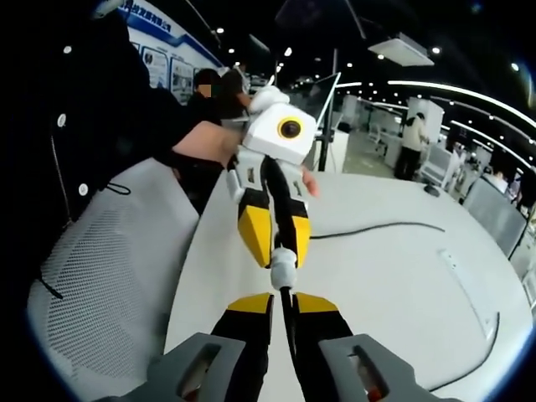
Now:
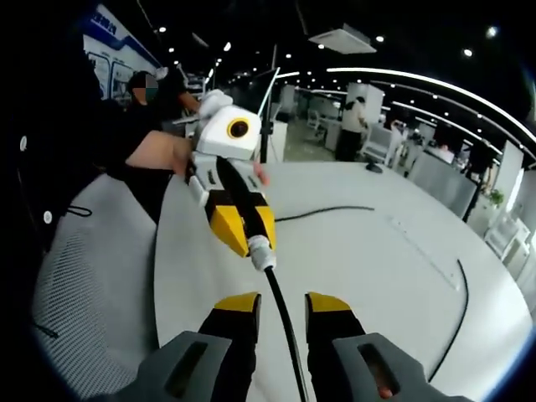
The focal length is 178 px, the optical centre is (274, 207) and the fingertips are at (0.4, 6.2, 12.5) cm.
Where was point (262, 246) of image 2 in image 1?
[285, 262]
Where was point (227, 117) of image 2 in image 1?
[278, 114]
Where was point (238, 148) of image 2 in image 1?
[288, 150]
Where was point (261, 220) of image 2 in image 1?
[294, 233]
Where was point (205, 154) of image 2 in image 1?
[252, 151]
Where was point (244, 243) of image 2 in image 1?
[266, 253]
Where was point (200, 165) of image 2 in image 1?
[243, 160]
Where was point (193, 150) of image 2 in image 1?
[239, 144]
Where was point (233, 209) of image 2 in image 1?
[265, 214]
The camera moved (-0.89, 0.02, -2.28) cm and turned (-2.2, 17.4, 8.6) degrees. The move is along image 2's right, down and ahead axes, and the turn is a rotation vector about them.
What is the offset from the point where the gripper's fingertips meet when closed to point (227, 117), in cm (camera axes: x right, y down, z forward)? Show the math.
In image 1: (278, 114)
Lens distortion: too large to triangulate
Depth ≈ 17.6 cm
Right of the camera ≈ -5.3 cm
Down from the camera ≈ -10.2 cm
Offset = (right, down, depth) - fingertips = (-5.3, -10.2, 17.6) - (0.4, 6.2, 12.5) = (-5.7, -16.4, 5.1) cm
Between the fingers? no
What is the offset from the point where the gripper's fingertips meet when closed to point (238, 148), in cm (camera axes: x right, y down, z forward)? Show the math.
In image 1: (288, 150)
Lens distortion: too large to triangulate
Depth ≈ 20.8 cm
Right of the camera ≈ -4.5 cm
Down from the camera ≈ -7.3 cm
Offset = (right, down, depth) - fingertips = (-4.5, -7.3, 20.8) - (0.4, 6.2, 12.5) = (-4.9, -13.5, 8.3) cm
Between the fingers? no
